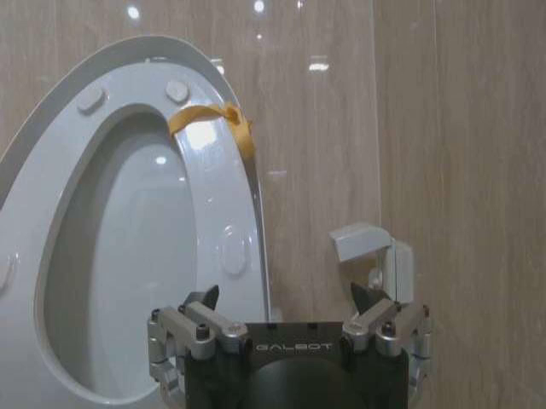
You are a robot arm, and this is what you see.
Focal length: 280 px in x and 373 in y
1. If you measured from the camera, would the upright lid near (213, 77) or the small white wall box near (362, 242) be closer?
The upright lid.
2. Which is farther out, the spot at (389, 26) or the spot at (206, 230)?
The spot at (389, 26).
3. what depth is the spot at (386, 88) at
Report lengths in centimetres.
67.6 cm.
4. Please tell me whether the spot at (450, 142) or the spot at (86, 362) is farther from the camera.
The spot at (450, 142).
